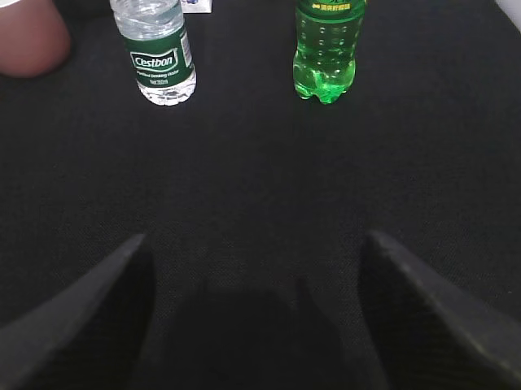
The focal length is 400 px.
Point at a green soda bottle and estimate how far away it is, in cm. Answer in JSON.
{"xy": [328, 23], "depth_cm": 32.3}
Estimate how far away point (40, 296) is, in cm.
28.7
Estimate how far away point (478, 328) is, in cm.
7.0
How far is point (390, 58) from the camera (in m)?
0.421
